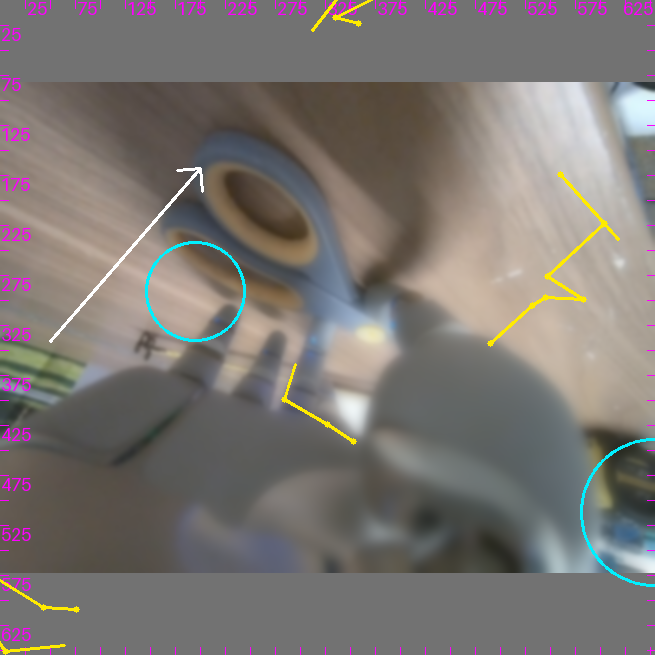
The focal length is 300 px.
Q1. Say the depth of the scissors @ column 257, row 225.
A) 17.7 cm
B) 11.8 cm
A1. B)

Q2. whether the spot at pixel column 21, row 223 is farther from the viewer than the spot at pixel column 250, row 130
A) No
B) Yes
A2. B)

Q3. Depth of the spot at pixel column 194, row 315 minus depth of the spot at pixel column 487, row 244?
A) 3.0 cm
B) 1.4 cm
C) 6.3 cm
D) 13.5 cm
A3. D)

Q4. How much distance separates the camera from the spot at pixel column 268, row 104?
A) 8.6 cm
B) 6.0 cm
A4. A)

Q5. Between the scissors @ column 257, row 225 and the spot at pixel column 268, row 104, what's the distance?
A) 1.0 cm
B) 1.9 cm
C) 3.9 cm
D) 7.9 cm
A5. C)

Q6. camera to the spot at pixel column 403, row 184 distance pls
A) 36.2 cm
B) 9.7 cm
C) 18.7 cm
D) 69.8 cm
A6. B)

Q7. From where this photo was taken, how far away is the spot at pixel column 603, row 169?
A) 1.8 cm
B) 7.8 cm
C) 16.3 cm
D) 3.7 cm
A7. B)

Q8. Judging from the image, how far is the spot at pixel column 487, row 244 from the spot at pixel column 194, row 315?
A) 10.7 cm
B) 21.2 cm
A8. B)

